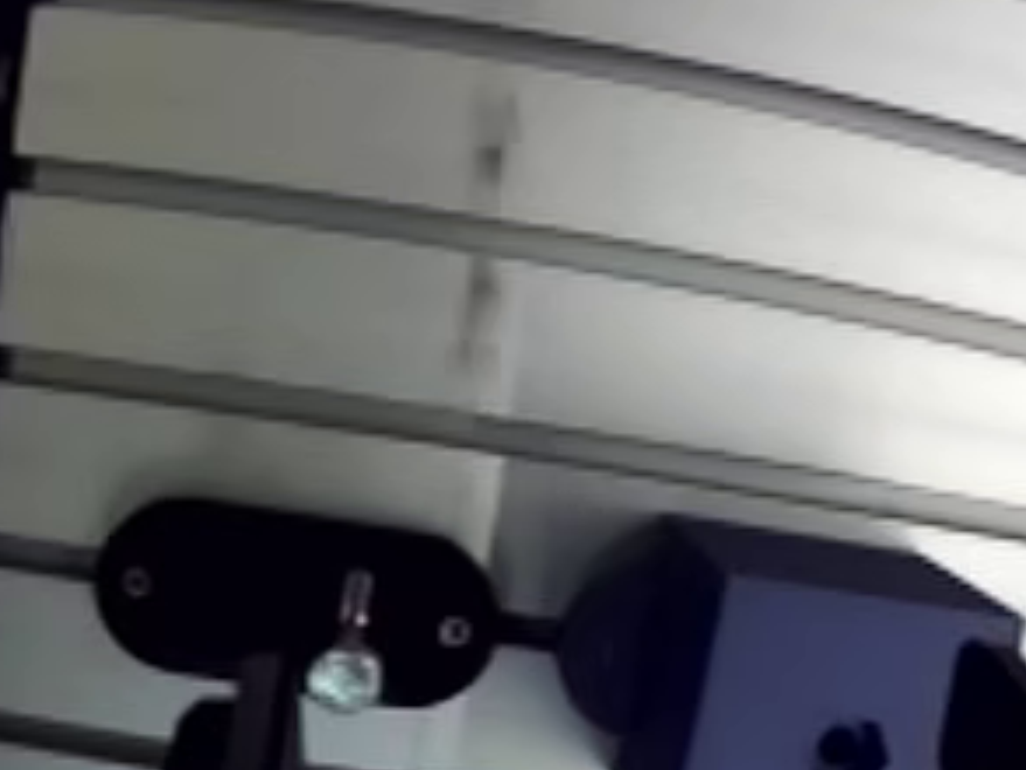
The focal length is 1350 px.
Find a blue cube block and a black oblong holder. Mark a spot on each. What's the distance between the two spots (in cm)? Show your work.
Blue cube block: pixel (758, 645), depth ≈ 28.1 cm
Black oblong holder: pixel (218, 575), depth ≈ 33.9 cm
Gap in the image plane ≈ 12.3 cm
Depth gap = 33.9 − 28.1 = 5.8 cm
Distance = √(gap in the image plane² + depth gap²) = √(12.3² + 5.8²) = 13.6 cm
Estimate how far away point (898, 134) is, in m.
0.333
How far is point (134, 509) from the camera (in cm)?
34.6
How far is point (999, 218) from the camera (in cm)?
33.0
